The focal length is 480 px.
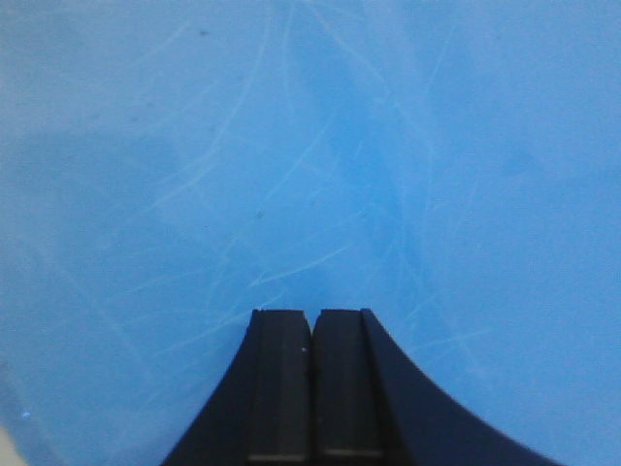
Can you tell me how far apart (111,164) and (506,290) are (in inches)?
5.49

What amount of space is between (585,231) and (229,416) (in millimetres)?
151

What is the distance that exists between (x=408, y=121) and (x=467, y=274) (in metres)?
0.057

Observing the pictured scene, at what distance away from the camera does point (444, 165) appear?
0.163 m

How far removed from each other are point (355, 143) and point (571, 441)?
137 millimetres

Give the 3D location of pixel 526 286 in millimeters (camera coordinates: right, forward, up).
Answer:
(77, 172, -25)

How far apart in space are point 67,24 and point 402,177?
113mm

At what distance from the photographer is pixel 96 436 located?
0.502ft

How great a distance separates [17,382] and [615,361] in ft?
0.681

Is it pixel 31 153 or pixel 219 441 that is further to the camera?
pixel 31 153

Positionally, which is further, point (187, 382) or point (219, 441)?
point (187, 382)

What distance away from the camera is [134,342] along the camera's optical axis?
15.1cm

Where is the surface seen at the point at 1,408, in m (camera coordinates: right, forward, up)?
(-0.127, 0.198, -0.079)

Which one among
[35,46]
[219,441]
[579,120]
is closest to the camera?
[219,441]

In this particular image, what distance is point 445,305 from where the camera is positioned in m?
0.167

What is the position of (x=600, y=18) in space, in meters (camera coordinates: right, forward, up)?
(0.102, 0.169, 0.069)

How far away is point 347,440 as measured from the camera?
77mm

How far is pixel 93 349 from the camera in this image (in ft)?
0.492

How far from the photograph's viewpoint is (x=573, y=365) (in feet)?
0.582

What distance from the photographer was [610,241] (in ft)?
0.575

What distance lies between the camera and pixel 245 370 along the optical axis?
0.295 ft

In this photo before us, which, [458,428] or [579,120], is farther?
[579,120]

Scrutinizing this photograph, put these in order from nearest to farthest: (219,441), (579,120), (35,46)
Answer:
(219,441), (35,46), (579,120)
